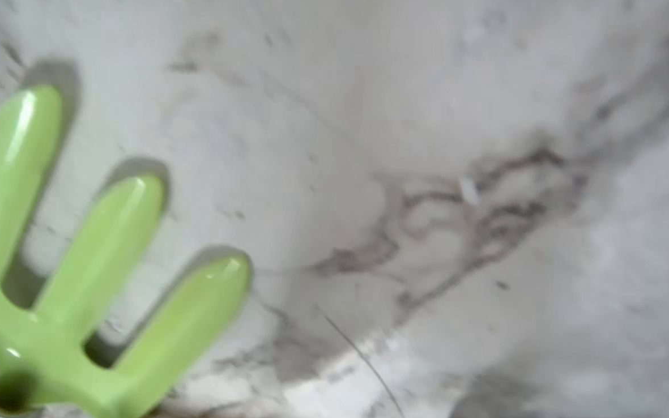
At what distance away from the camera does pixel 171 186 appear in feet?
0.301

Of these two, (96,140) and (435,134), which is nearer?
(435,134)

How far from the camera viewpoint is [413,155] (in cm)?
7.4

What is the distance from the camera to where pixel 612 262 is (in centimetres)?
6.9

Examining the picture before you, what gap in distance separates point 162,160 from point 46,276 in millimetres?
62

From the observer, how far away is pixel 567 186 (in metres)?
0.068

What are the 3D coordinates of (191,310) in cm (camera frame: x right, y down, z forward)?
(-3.6, 2.4, 9.4)

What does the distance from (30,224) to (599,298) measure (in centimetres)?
14.4

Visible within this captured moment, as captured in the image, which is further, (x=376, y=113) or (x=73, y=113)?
(x=73, y=113)

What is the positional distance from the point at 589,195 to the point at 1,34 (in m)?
0.129

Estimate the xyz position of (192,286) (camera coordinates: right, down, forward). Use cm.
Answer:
(-3.5, 1.8, 9.4)

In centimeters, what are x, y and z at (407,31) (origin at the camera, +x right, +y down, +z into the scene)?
(1.3, -2.8, 6.8)

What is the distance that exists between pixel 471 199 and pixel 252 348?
0.220 feet

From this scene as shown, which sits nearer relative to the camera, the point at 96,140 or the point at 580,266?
the point at 580,266

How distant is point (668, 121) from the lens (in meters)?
0.061

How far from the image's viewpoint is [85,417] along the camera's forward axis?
0.136 metres

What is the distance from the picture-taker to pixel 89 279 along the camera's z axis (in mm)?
100

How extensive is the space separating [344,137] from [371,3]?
0.071 ft

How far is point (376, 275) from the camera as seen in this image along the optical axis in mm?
84

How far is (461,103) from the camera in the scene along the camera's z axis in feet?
0.225

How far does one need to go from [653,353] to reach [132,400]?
0.435ft
